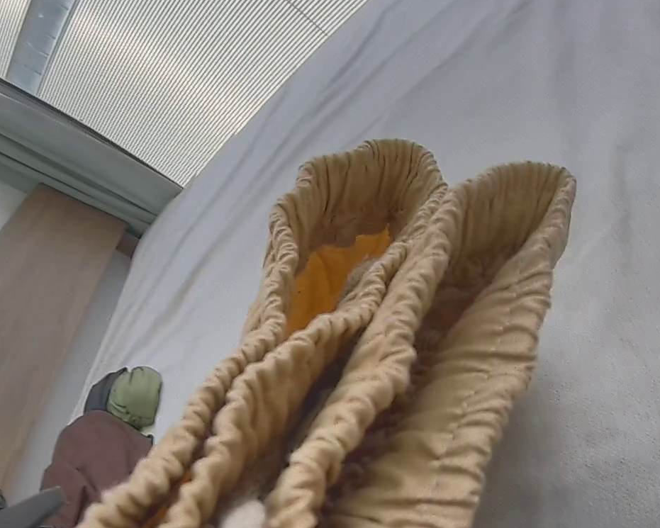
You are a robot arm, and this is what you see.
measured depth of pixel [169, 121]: 47.6 in
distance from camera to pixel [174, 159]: 51.2 in
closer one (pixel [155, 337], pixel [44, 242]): Pixel [155, 337]
